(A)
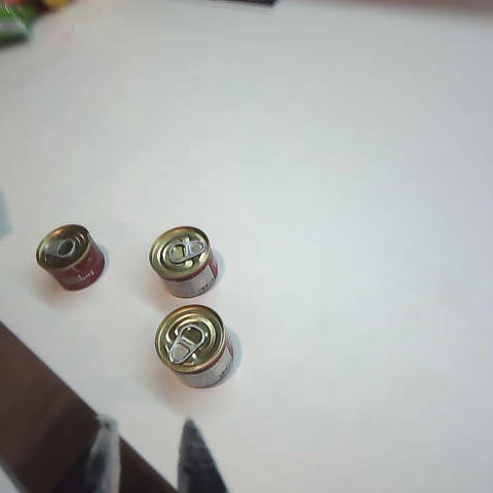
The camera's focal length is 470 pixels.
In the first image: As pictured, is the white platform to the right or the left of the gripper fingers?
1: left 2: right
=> 2: right
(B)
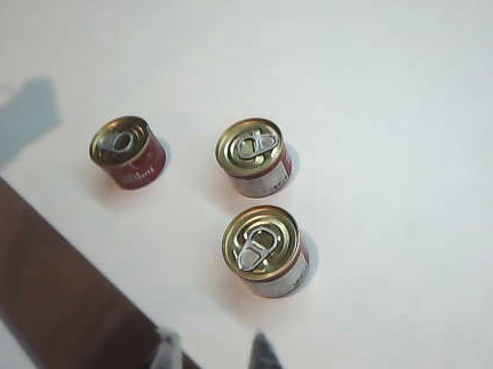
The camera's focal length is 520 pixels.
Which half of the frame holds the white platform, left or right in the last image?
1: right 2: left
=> 1: right
